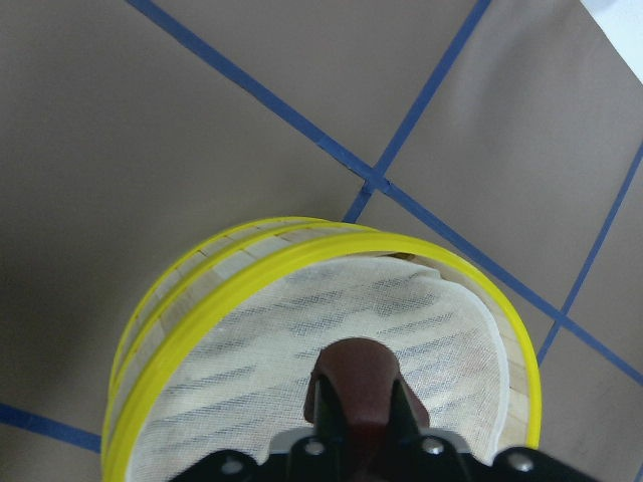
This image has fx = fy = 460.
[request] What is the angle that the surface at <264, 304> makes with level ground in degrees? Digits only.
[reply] 23
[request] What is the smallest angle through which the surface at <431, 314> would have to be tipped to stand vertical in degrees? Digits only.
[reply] 80
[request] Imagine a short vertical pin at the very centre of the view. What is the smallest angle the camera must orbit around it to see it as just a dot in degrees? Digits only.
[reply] 24
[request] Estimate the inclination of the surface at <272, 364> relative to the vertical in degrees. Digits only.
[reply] 90
